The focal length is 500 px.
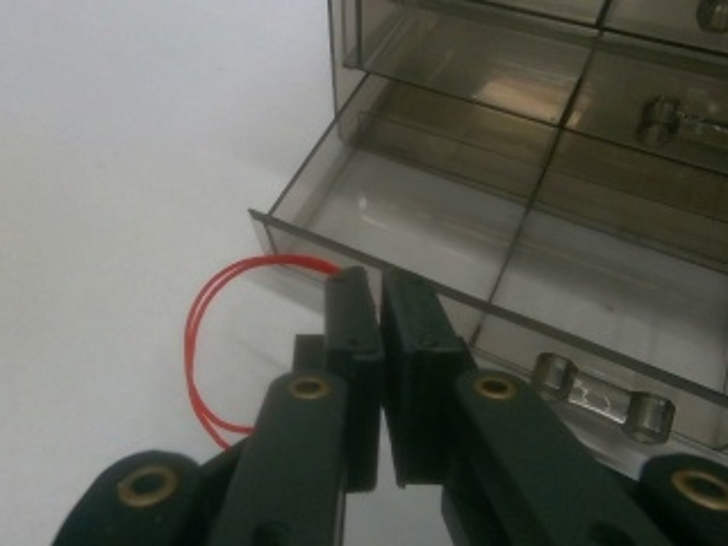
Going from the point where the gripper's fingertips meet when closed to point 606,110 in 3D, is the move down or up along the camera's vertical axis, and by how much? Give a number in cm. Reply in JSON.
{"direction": "up", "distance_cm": 5.4}

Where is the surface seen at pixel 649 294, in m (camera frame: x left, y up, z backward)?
(-0.096, -0.007, -0.175)

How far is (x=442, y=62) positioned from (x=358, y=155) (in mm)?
57

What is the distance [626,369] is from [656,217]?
0.078m

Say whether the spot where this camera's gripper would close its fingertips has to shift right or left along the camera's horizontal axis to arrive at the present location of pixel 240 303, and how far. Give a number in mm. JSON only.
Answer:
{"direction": "left", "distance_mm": 44}

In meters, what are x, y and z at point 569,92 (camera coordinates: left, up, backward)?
(-0.061, 0.054, -0.151)

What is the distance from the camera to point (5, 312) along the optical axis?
0.169 meters

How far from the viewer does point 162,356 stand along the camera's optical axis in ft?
0.530

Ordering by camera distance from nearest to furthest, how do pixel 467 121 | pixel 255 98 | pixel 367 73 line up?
pixel 367 73, pixel 467 121, pixel 255 98

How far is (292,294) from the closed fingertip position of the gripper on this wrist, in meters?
0.067

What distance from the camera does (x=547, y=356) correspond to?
0.141 meters

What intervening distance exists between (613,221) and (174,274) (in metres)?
0.161

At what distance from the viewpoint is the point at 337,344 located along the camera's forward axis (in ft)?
0.249

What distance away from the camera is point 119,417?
0.494 feet

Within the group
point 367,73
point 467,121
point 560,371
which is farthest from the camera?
point 467,121

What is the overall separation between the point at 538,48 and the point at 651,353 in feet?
0.331

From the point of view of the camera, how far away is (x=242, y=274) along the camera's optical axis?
17.9 cm

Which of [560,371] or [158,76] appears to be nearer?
[560,371]

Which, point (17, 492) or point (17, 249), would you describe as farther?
point (17, 249)

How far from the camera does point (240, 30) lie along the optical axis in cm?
25.8

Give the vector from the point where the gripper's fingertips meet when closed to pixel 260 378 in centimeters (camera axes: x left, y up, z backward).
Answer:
(3.4, -2.8, -4.5)

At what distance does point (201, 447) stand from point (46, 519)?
0.047 metres

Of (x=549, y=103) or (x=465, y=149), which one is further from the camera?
(x=465, y=149)

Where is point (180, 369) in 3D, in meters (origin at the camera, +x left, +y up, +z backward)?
(0.061, -0.032, -0.159)

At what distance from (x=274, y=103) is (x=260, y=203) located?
6.0 cm

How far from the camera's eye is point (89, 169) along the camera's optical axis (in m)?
0.206

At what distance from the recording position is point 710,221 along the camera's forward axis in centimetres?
18.0
